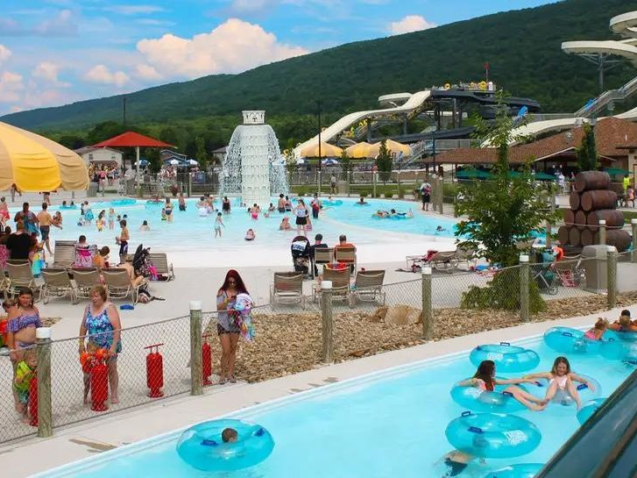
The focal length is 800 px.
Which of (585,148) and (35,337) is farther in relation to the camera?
(585,148)

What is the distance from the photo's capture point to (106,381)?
778cm

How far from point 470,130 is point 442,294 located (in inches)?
2384

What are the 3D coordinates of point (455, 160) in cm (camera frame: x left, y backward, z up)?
(-728, -4288, 420)

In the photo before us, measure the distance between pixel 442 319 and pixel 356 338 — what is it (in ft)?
5.68

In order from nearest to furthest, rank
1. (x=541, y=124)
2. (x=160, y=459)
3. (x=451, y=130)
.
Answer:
(x=160, y=459) → (x=541, y=124) → (x=451, y=130)

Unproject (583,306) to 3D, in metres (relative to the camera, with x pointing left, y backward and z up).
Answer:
(-4.25, -12.93, -1.08)

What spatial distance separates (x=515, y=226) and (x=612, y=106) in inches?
2129

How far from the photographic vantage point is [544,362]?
1028 centimetres

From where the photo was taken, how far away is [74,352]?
377 inches

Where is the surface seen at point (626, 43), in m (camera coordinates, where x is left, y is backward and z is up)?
(-25.02, -65.56, 15.89)

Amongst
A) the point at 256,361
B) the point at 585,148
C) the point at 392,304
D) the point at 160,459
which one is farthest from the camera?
the point at 585,148

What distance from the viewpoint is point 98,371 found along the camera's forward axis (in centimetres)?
770

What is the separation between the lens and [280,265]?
692 inches

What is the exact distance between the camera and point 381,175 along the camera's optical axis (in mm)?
55241

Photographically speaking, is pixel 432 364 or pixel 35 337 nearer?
pixel 35 337

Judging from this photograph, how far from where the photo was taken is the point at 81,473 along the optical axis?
638 cm

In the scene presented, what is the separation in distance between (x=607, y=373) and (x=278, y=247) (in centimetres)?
1275

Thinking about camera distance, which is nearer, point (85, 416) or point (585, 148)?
point (85, 416)

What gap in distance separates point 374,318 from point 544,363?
8.97 ft

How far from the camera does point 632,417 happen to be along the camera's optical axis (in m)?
1.27

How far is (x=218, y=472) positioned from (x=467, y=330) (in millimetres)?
5593

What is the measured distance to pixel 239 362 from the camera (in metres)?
9.58
